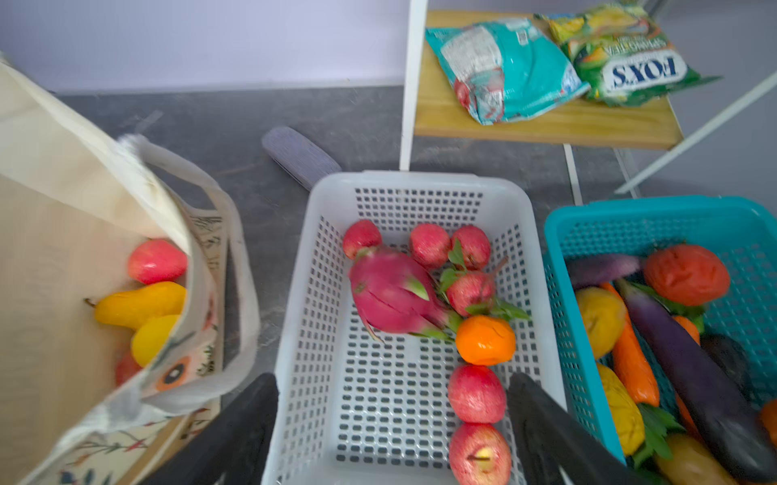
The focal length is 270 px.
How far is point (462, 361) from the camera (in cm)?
34.9
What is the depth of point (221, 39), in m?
0.498
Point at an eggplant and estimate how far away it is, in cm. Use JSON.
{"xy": [595, 270], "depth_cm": 35.3}
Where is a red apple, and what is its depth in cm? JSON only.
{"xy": [478, 452], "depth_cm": 26.8}
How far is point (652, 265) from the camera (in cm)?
34.5
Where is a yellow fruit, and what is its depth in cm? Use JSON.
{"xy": [149, 339], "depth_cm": 29.3}
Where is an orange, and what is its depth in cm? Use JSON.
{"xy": [484, 336], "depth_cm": 27.9}
